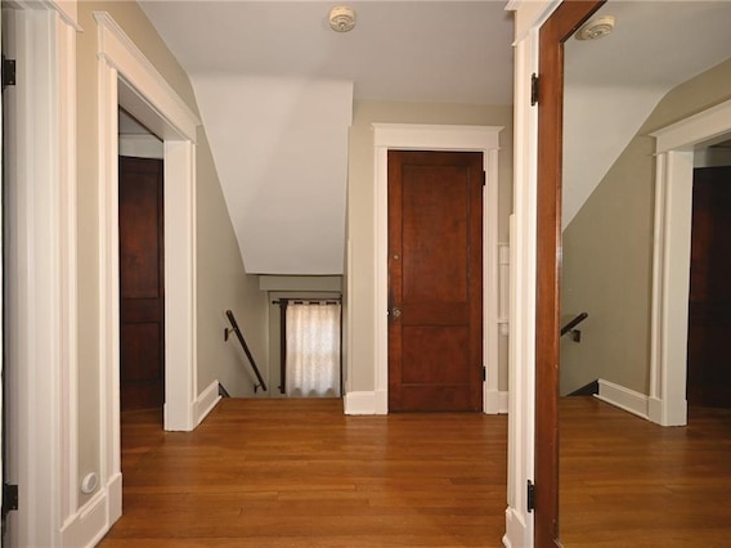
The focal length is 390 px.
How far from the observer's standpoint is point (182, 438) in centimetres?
270

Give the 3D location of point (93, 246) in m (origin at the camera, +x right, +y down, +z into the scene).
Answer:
(-1.16, -0.12, 1.62)

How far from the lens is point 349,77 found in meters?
2.80

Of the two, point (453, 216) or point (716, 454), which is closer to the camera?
point (716, 454)

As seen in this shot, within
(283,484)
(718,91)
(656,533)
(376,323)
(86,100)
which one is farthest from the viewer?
(376,323)

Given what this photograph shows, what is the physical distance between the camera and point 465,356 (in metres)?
3.37

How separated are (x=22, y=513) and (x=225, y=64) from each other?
8.59 feet

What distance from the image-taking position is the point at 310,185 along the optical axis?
3514mm

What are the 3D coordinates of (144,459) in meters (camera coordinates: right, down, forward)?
(-1.37, 1.15, 2.37)

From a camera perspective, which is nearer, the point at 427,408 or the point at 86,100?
the point at 86,100

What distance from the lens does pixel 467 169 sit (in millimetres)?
3338

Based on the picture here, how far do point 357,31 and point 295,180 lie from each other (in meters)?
1.47

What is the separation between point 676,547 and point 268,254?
3.71 meters

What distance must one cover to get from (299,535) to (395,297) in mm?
1933

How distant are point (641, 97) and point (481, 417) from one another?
266cm

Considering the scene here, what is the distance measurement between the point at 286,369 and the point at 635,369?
551 centimetres

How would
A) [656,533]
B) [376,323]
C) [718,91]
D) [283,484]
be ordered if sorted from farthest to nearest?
[376,323]
[283,484]
[656,533]
[718,91]

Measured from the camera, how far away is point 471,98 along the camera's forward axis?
3.18 metres

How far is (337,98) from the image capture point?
296 centimetres

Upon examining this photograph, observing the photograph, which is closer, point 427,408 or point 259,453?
point 259,453

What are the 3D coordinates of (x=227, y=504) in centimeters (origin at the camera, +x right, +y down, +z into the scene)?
(-69, 115, 193)

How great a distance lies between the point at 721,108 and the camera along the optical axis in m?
0.94

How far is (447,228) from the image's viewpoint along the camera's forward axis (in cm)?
333
